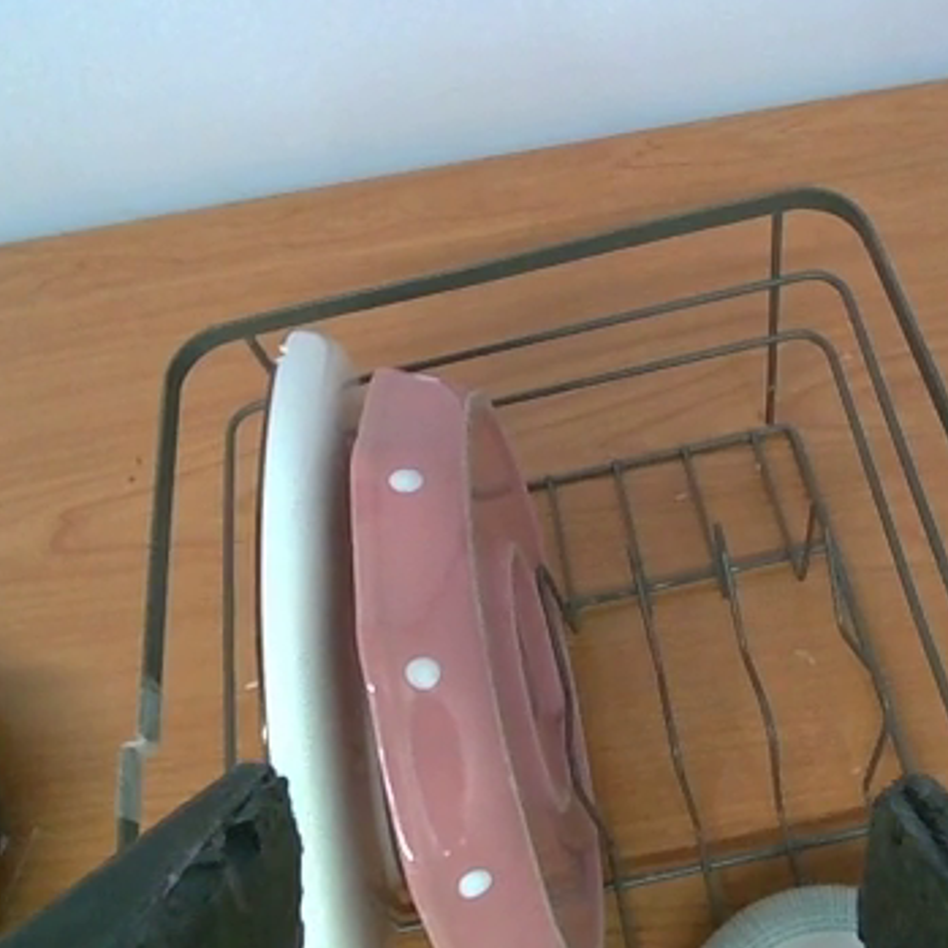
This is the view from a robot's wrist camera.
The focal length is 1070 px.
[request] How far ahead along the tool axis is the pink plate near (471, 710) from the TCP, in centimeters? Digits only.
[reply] 10.5
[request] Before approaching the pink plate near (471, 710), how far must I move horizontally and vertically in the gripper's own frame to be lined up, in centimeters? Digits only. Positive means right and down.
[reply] (-2.4, 8.1)
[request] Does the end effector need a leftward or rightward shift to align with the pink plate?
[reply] left
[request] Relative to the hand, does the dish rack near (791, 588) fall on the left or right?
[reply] right
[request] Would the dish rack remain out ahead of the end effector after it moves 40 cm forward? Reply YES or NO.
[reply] NO
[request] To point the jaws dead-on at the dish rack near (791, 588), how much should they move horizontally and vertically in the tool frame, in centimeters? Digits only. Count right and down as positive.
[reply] (8.3, 17.2)
